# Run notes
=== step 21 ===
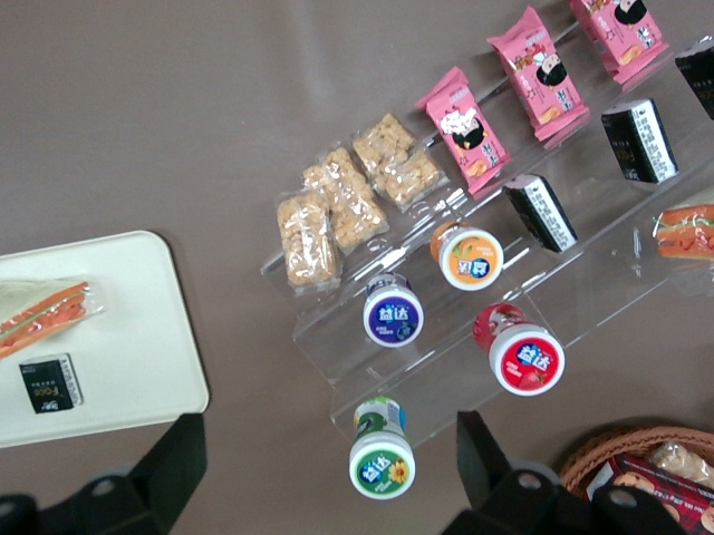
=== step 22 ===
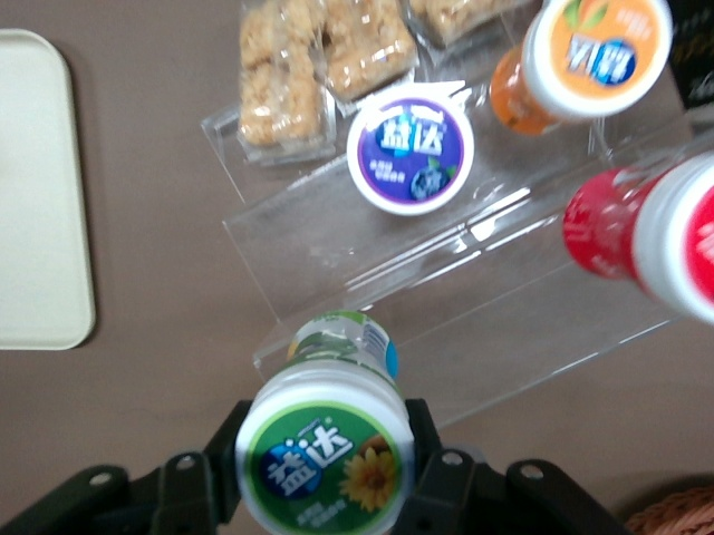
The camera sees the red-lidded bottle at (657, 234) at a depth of 13 centimeters.
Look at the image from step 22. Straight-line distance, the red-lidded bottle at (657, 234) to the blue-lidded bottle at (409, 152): 10 centimeters.
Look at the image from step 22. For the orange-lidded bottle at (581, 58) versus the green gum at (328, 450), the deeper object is the orange-lidded bottle.
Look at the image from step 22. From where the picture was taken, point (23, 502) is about 42 centimeters away.
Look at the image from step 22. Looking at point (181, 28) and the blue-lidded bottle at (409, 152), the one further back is point (181, 28).
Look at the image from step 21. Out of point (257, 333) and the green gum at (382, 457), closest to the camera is the green gum at (382, 457).
